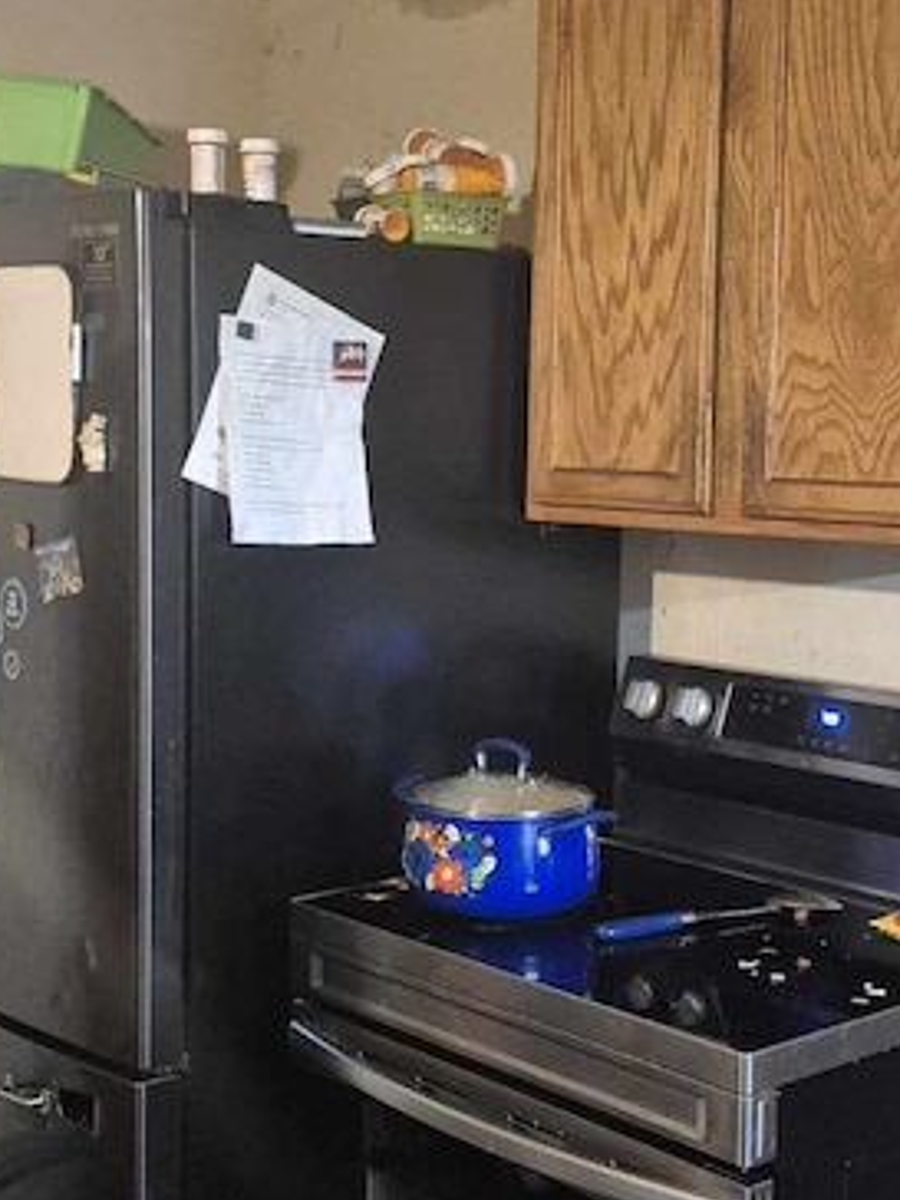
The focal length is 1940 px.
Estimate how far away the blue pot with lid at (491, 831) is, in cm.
239.8
